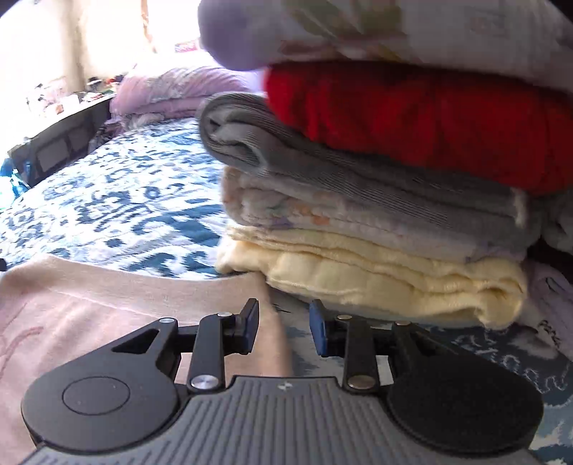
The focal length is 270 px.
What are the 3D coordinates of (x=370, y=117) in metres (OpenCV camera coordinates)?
(0.040, -0.057, 0.107)

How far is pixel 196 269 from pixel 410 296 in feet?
0.65

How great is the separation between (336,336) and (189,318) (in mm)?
144

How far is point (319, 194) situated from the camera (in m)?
0.17

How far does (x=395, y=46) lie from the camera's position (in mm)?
77

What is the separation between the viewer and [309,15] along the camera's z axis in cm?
7.4

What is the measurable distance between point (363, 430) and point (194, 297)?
0.20 m

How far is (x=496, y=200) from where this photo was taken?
0.11 metres

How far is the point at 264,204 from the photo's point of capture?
19.4 centimetres

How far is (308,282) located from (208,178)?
0.31m

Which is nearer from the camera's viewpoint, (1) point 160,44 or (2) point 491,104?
(2) point 491,104

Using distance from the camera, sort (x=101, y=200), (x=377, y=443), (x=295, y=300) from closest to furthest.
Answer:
(x=377, y=443)
(x=295, y=300)
(x=101, y=200)

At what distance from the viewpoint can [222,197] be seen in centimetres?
20.3

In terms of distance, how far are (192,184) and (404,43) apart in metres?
0.39

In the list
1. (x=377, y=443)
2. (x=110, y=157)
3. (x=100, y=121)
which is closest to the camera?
(x=377, y=443)

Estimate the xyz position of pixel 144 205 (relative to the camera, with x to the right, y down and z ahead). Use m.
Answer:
(-0.214, -0.056, 0.369)

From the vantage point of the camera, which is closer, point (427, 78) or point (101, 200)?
point (427, 78)

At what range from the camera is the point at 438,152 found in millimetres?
104

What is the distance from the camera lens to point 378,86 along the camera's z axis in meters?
0.10

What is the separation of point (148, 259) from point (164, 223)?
63 mm

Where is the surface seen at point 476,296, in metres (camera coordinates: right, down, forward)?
(0.131, 0.037, 0.144)

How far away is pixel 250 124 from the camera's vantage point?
0.15 metres

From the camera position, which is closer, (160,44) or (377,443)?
(377,443)
